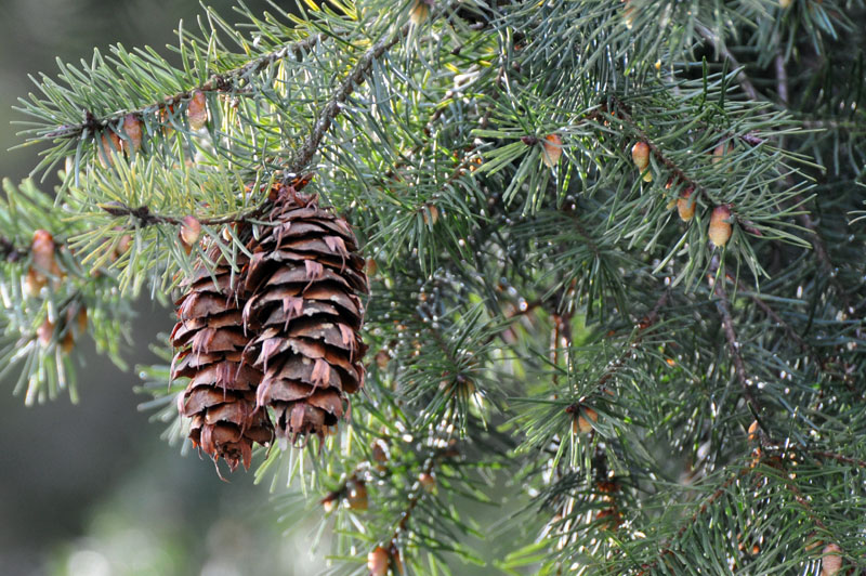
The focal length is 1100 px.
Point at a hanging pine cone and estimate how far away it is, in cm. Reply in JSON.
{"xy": [306, 316], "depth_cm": 32.4}
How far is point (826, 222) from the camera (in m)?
0.432
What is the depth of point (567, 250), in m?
0.400
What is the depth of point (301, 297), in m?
0.325
